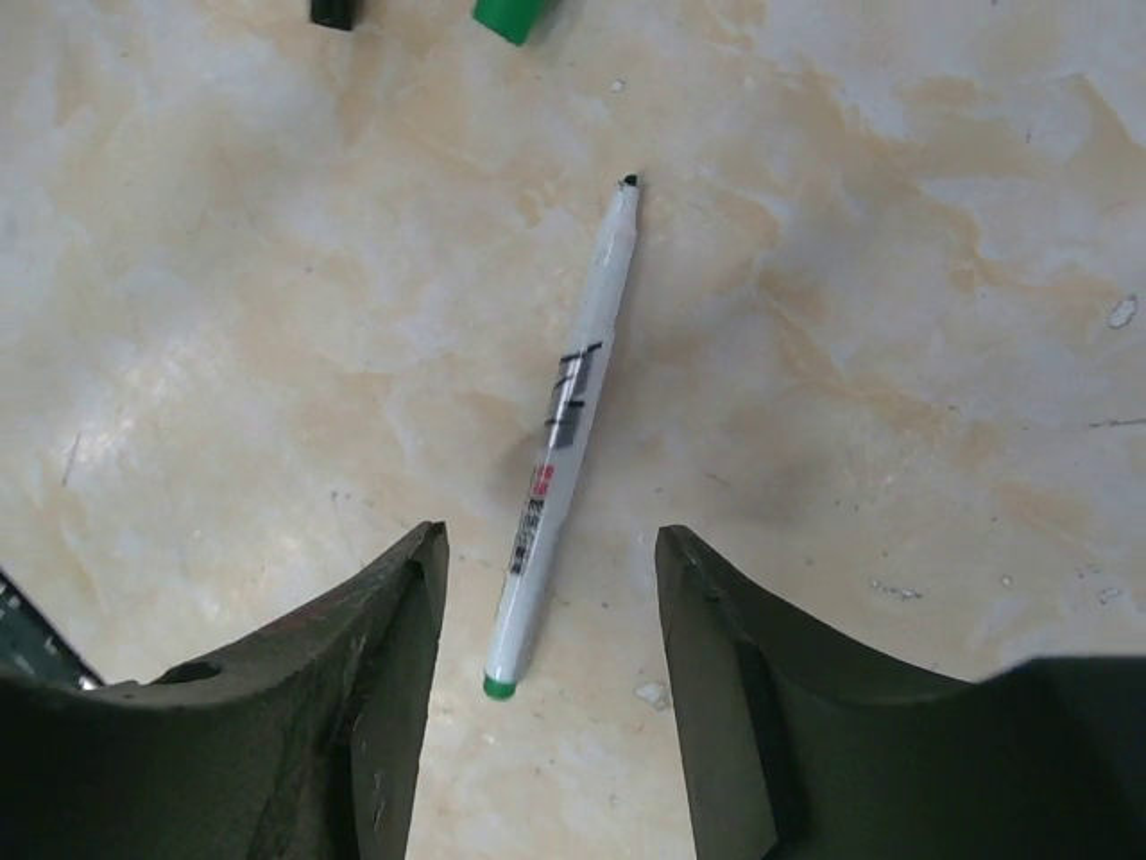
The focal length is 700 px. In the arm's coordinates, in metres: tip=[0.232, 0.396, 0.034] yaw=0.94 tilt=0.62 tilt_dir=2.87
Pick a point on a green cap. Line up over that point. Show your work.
Green cap: pixel (498, 690)
Going straight down, the gripper lands at: (574, 500)
Gap right in the picture ~ -0.020 m
Gap up in the picture ~ -0.057 m
Picture right, in the arm's axes = (cos(yaw), sin(yaw)) = (cos(0.94), sin(0.94)) = (0.590, 0.808)
Picture up, in the arm's axes = (-sin(yaw), cos(yaw)) = (-0.808, 0.590)
Move = gap right * picture right + gap up * picture up = -0.020 * (0.590, 0.808) + (-0.057) * (-0.808, 0.590) = (0.034, -0.050) m
New position = tip + move = (0.232, 0.396) + (0.034, -0.050) = (0.266, 0.346) m
Length of the move = sqrt(0.034**2 + (-0.050)**2) = 0.060 m
Lined up before moving (within 0.02 m)? 0.060 >= 0.02, so no
